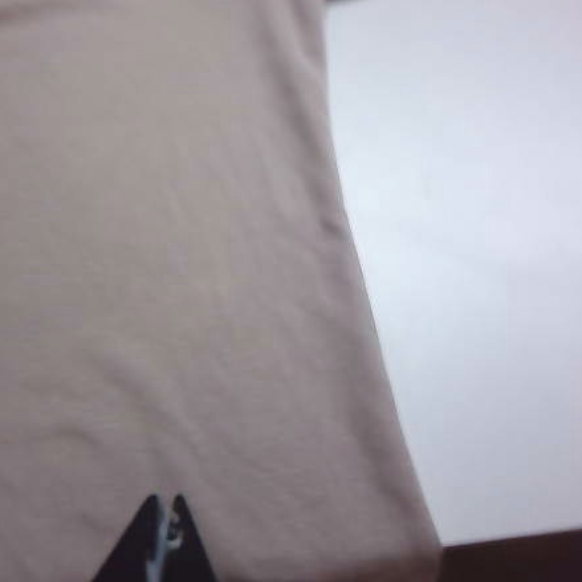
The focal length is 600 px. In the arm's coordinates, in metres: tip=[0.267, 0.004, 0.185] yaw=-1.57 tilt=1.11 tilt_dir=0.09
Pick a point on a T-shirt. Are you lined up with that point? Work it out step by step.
T-shirt: at (78, 300)
Where the gripper would land if lowered straight down: (266, 578)
Offset right in the picture ~ -0.090 m
Offset up in the picture ~ 0.120 m
Picture right, in the arm's axes = (cos(yaw), sin(yaw)) = (cos(-1.57), sin(-1.57)) = (0.001, -1.000)
Picture up, in the arm's axes = (-sin(yaw), cos(yaw)) = (1.000, 0.001)
Move = offset right * picture right + offset up * picture up = -0.090 * (0.001, -1.000) + 0.120 * (1.000, 0.001) = (0.120, 0.090) m
Goal = tip + move = (0.267, 0.004) + (0.120, 0.090) = (0.387, 0.094) m
Distance to move = sqrt(0.120**2 + 0.090**2) = 0.150 m
Lined up (within 0.02 m)? 0.150 >= 0.02, so no
